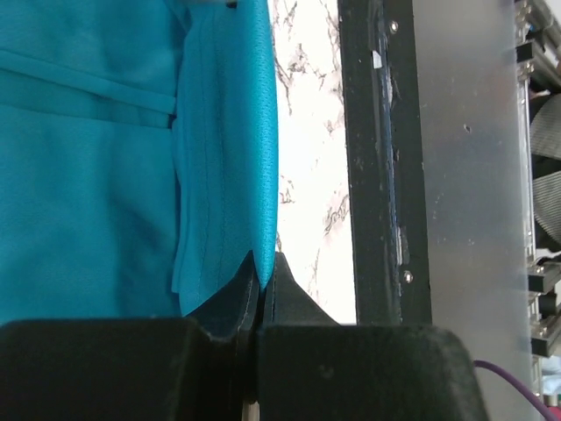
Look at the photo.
please estimate depth for pixel [248, 256]
Measure in m. Number only.
0.130
How much more distant from the viewpoint is pixel [478, 350] than pixel [108, 58] (m)? Number only.
0.300
What distance is pixel [253, 188] from the camera at (m)? Number only.
0.112
I want to know how far pixel [508, 205] is from the camera. Measure in m. Number only.
0.562
